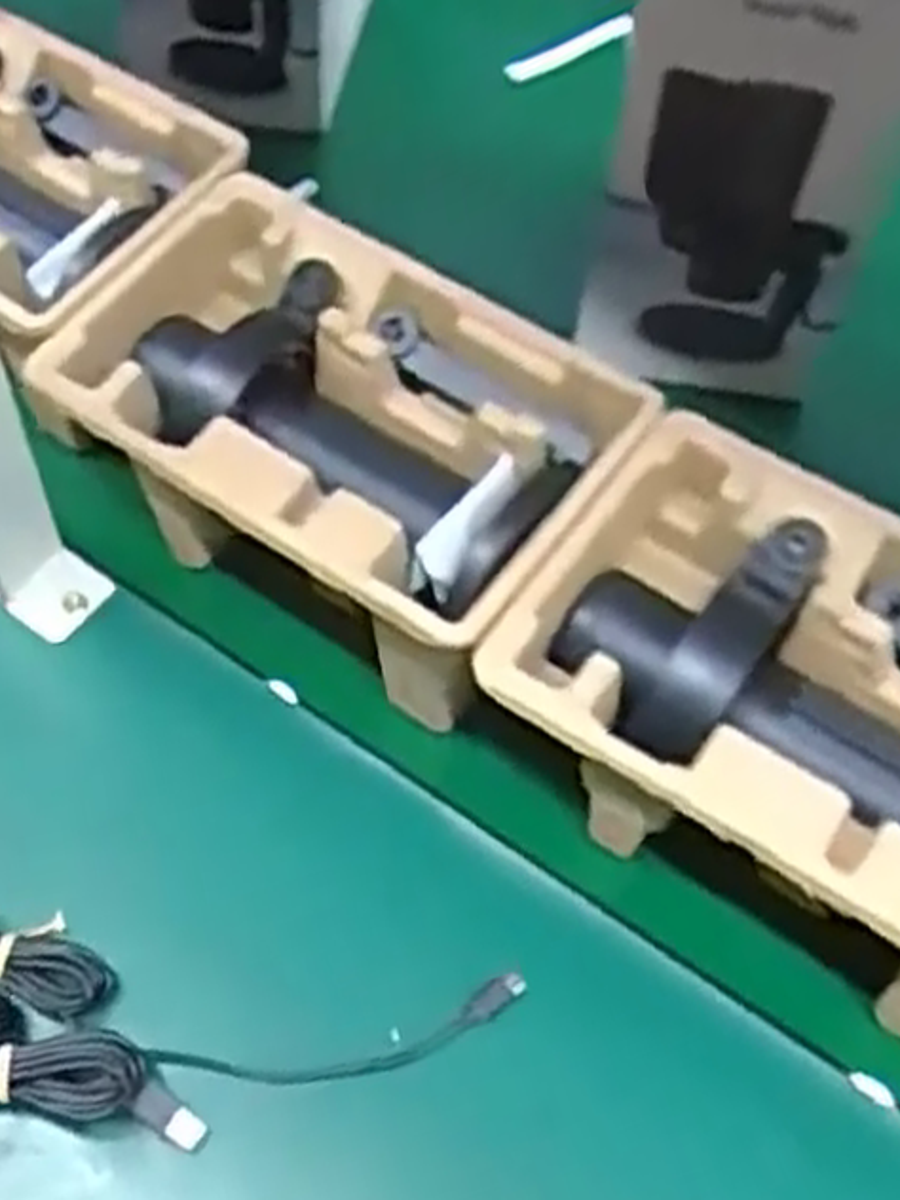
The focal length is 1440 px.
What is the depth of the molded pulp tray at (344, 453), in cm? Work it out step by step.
Endpoints: (114, 281), (542, 561)
Real span ~ 22.4 cm
Apparent span = sqrt((542 - 114)**2 + (561 - 281)**2) = 511 px
Depth = focal length * real span / apparent span = 1440 * 22.4 / 511 = 63.1 cm
